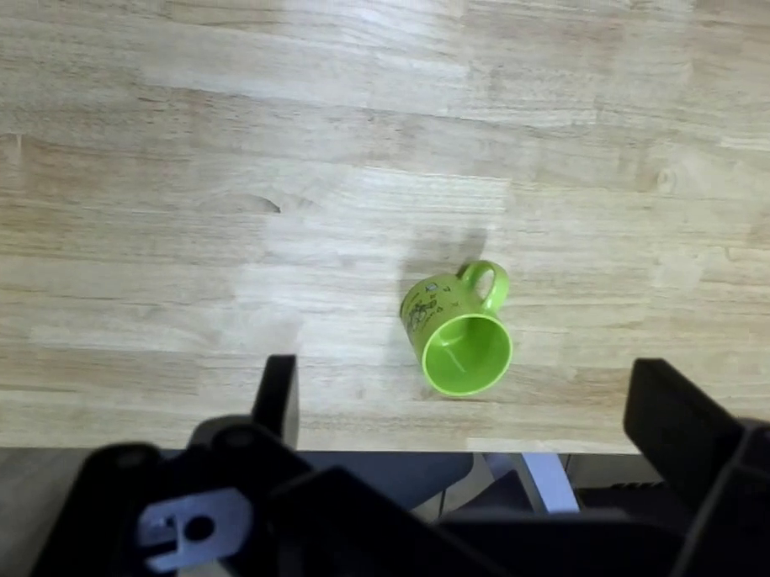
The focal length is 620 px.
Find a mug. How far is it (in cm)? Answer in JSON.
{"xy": [461, 341], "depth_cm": 64.9}
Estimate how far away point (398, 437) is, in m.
0.712
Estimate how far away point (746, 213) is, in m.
0.646
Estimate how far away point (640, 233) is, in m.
0.640
